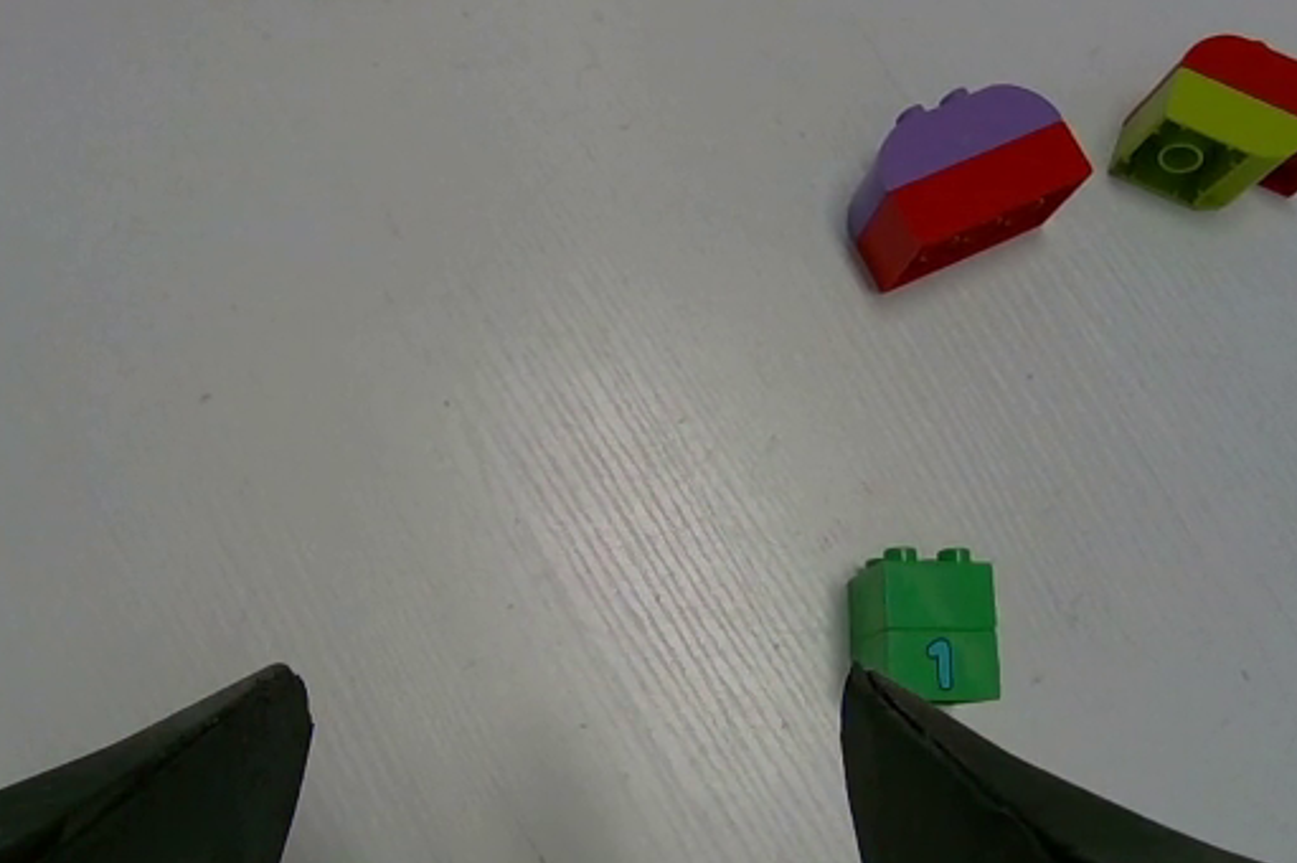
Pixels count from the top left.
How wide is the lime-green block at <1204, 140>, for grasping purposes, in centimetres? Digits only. 4.5
